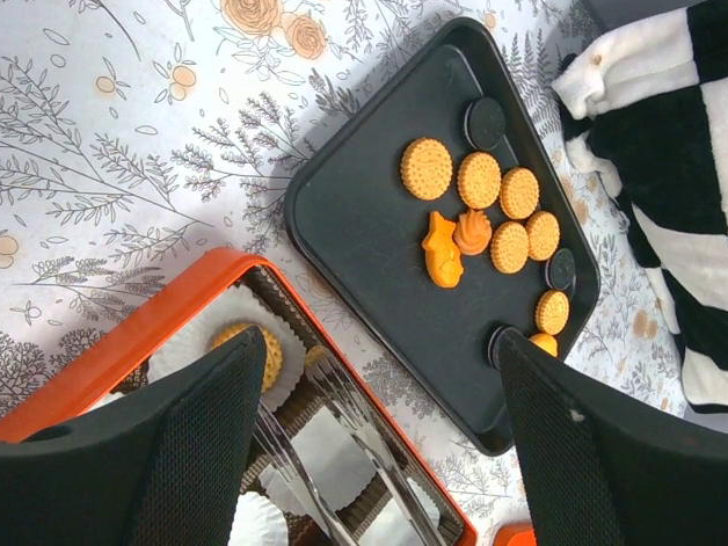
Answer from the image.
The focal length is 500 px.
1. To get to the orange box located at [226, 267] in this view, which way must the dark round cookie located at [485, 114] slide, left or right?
Left
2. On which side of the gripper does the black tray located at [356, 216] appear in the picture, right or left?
Left
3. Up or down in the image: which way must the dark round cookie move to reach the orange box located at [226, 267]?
Down
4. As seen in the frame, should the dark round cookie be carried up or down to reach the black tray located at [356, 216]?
Down
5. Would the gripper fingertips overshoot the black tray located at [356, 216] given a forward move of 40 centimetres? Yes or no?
Yes
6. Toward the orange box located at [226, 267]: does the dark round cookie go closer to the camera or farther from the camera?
Closer
